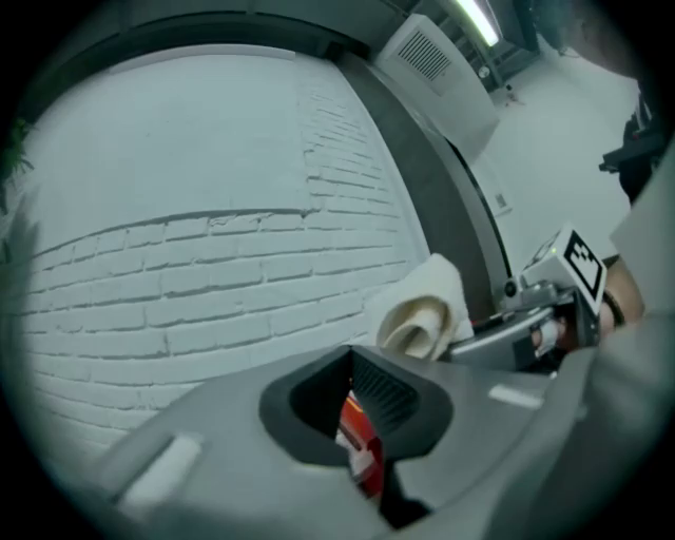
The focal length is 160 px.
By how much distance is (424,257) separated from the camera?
0.590m

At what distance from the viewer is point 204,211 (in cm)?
30.6

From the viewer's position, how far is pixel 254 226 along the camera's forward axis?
361 mm

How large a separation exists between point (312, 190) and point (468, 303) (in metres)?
0.656

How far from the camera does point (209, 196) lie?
316 millimetres

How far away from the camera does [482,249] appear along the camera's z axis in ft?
1.373

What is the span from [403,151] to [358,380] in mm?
847

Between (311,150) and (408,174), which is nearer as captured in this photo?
(311,150)

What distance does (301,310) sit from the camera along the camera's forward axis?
14.49 inches

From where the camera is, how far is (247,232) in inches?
13.80

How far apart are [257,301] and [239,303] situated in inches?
1.57

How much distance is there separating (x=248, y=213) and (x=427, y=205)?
62.8 cm

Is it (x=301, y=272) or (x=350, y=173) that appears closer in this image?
(x=301, y=272)

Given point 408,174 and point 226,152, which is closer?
point 226,152

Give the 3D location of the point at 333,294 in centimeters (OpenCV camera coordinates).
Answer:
(-2.0, 7.2, 41.5)

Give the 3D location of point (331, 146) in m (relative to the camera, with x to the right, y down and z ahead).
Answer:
(-0.039, -0.492, 0.549)

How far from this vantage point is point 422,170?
0.554m
